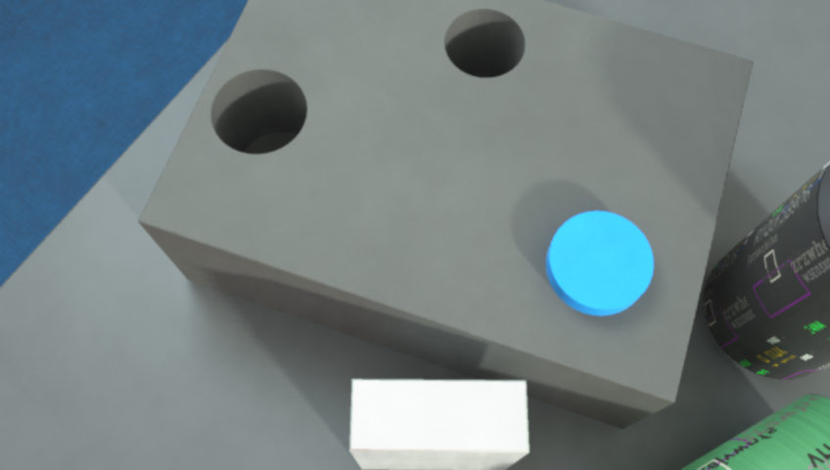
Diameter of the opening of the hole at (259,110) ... 3.9 cm
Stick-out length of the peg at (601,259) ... 0.9 cm
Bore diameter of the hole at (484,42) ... 3.4 cm
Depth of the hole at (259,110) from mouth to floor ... 5.6 cm
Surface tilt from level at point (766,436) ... 64°
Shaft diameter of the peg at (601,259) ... 3.9 cm
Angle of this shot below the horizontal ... 70°
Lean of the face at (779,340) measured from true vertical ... 0°
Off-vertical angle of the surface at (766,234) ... 0°
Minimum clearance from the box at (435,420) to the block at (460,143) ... 1.0 cm
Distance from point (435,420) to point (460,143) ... 11.1 cm
